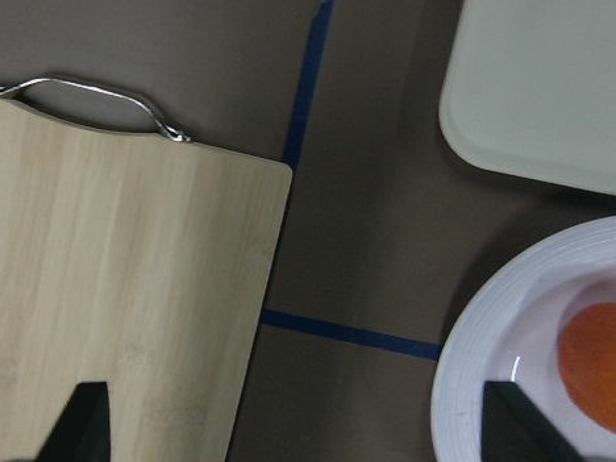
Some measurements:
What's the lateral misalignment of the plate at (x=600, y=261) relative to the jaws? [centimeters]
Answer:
Right: 18.3 centimeters
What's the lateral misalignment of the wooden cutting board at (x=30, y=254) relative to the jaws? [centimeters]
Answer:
Left: 13.5 centimeters
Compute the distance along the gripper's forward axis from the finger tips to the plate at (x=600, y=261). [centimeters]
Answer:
17.7 centimeters
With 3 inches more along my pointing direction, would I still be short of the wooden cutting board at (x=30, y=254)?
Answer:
Yes
